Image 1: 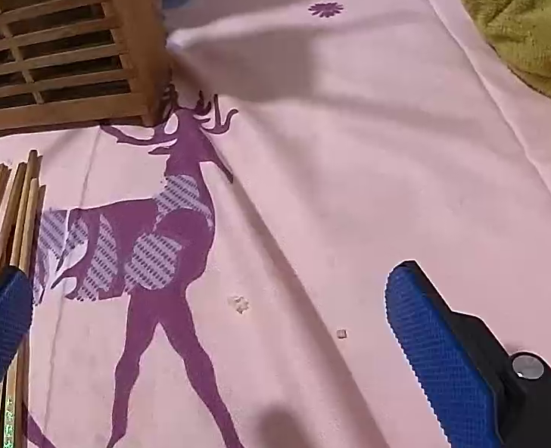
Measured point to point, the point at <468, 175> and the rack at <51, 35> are 0.23 meters apart.
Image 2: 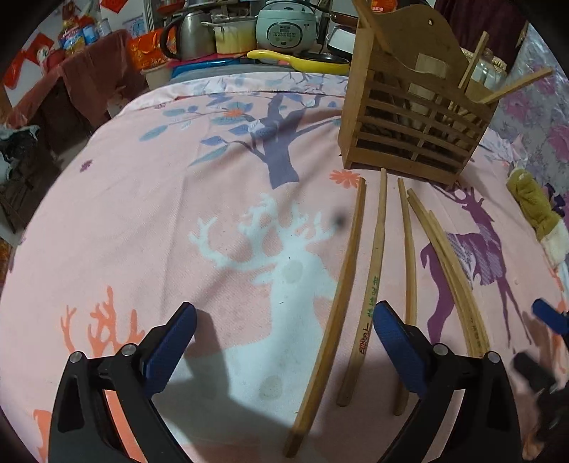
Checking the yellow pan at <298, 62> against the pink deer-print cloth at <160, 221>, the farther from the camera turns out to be the yellow pan.
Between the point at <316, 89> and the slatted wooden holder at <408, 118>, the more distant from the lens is the point at <316, 89>.
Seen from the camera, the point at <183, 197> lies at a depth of 0.16 meters.
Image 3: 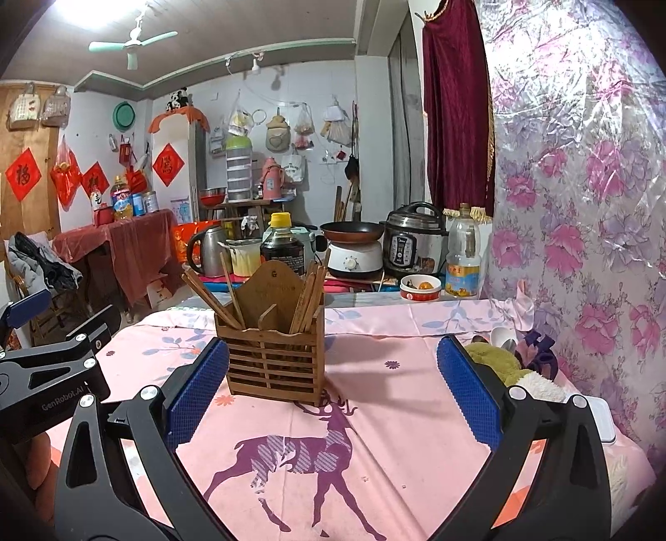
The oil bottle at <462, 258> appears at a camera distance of 0.68 meters.
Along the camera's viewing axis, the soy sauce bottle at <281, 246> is 0.39 meters out.
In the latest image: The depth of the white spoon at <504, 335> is 0.42 meters.
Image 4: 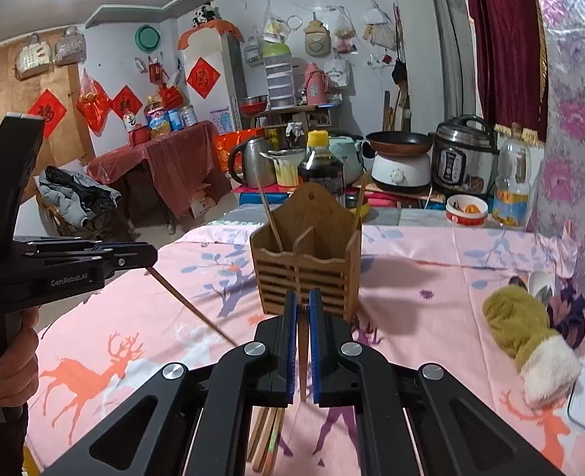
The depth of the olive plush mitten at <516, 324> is 0.23 meters.
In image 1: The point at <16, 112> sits 0.26 meters from the camera.
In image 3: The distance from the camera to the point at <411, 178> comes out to 2.18 meters.
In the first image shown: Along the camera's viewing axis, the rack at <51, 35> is 0.22 meters out.
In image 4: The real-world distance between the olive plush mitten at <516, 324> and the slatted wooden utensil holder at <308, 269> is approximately 0.30 meters.
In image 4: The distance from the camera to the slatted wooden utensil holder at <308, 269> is 0.34 meters.
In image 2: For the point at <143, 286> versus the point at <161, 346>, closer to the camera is the point at <161, 346>.
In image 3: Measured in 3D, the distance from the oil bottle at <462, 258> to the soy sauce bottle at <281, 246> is 0.53 meters.
